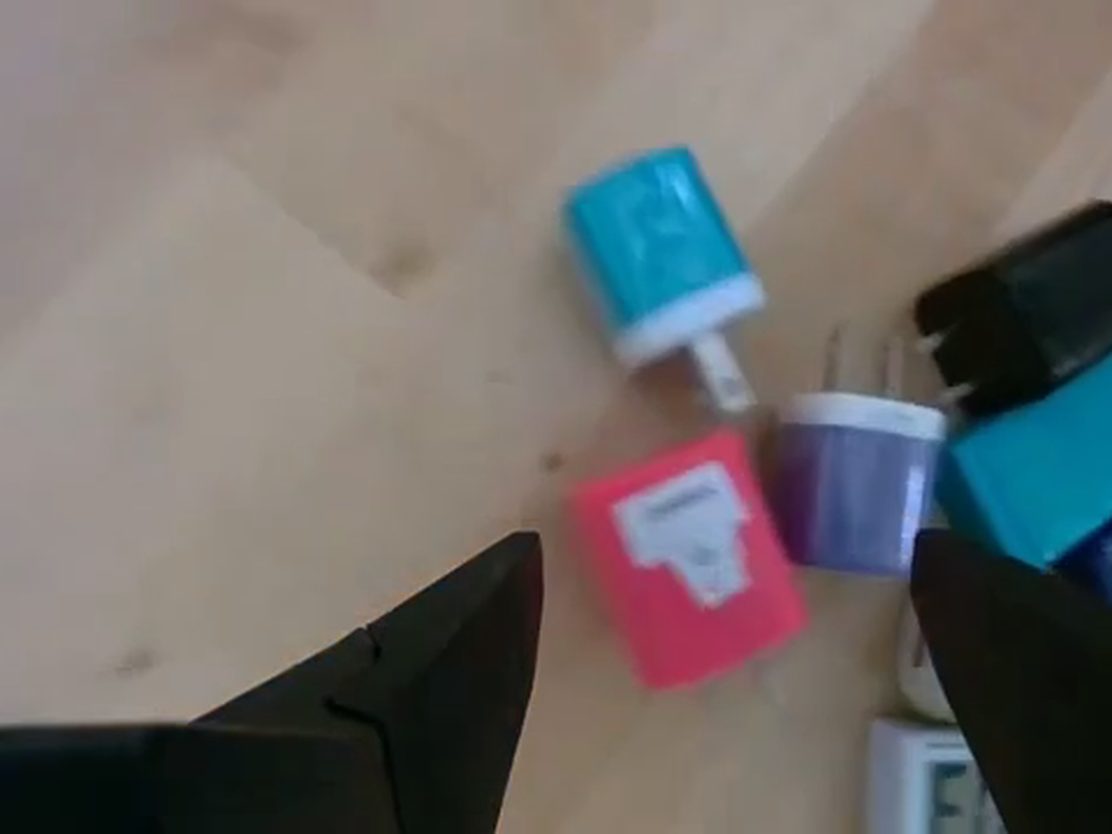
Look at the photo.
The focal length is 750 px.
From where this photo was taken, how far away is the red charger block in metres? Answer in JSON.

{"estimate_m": 0.130}

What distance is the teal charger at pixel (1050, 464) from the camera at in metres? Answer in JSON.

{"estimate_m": 0.169}

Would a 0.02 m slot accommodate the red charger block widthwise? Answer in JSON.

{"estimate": false}

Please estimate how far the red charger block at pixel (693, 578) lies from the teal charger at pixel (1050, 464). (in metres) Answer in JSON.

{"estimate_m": 0.093}

